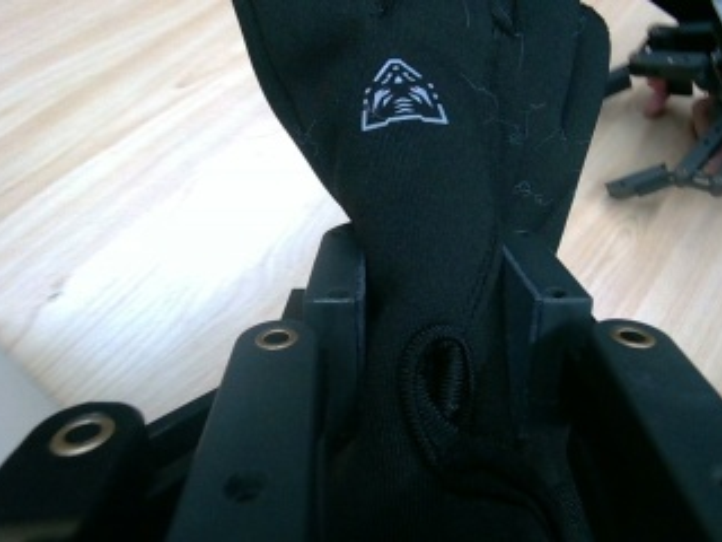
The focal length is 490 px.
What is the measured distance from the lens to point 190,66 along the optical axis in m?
0.351

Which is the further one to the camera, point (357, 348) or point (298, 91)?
point (298, 91)

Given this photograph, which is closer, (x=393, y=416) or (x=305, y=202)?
(x=393, y=416)

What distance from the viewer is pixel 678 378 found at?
0.213 ft

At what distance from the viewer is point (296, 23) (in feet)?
0.376

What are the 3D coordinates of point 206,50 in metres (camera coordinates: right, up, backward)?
(-0.110, 0.158, -0.357)

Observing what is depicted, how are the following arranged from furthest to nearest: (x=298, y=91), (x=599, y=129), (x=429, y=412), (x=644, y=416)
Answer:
1. (x=599, y=129)
2. (x=298, y=91)
3. (x=429, y=412)
4. (x=644, y=416)

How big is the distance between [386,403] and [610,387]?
38mm

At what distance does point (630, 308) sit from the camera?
1.057 feet

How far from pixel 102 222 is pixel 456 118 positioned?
0.265 m

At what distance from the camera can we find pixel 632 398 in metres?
0.062

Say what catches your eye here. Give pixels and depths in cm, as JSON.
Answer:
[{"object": "glove", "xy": [423, 145], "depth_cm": 9.9}]

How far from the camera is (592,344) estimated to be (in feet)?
0.245

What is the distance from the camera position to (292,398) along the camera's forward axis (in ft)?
0.212

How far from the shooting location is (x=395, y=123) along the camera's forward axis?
10.2 cm

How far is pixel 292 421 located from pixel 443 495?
39 mm

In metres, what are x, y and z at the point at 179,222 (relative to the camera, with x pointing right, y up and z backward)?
(-0.111, 0.030, -0.308)

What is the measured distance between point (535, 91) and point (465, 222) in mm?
49
